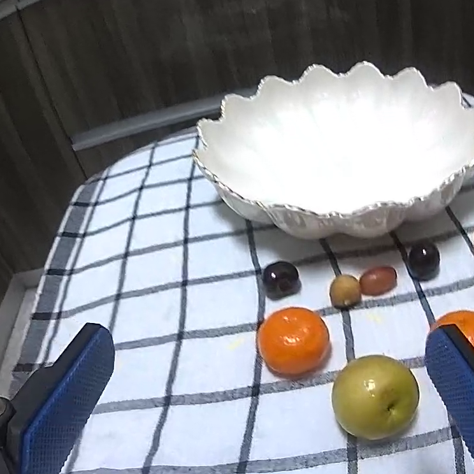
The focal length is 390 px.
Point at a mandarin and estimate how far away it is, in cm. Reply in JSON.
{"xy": [292, 339], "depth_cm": 22.7}
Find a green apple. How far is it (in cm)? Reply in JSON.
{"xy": [374, 394], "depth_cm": 17.6}
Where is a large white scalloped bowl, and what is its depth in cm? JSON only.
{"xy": [360, 153], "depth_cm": 41.9}
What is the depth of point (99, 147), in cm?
79.2
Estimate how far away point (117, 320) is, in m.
0.295
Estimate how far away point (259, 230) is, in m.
0.354
